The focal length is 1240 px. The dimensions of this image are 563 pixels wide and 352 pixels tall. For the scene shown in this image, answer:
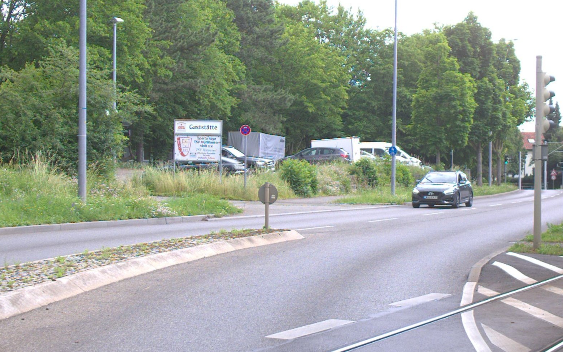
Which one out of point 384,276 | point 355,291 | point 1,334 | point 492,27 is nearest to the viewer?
point 1,334

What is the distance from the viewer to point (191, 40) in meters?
71.6

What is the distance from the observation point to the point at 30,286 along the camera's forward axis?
13.1 metres

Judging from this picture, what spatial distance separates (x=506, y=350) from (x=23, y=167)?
29.7m

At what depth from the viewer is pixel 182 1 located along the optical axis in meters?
74.1

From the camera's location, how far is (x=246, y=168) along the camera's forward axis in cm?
5195

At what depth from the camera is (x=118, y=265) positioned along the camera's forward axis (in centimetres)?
1564

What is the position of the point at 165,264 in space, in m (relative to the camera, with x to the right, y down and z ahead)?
(-1.58, 1.19, 16.82)

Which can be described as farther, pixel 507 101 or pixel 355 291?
pixel 507 101

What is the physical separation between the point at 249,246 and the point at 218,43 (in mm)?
53499

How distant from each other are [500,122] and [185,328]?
68.8 meters

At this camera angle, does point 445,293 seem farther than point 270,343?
Yes

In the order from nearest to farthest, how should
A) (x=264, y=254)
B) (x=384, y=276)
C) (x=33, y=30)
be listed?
(x=384, y=276) → (x=264, y=254) → (x=33, y=30)

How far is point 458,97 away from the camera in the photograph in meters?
61.5

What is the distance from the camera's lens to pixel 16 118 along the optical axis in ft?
127

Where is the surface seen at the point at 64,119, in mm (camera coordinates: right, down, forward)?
(-6746, -1746, 38462)

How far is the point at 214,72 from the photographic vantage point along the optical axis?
3018 inches

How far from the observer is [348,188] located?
193ft

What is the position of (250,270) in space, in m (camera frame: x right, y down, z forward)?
(-0.44, 1.33, 17.50)

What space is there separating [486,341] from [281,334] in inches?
72.1

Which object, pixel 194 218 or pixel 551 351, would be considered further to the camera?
pixel 194 218

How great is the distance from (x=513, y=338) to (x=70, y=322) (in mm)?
4049

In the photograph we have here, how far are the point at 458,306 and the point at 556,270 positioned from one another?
5500 mm
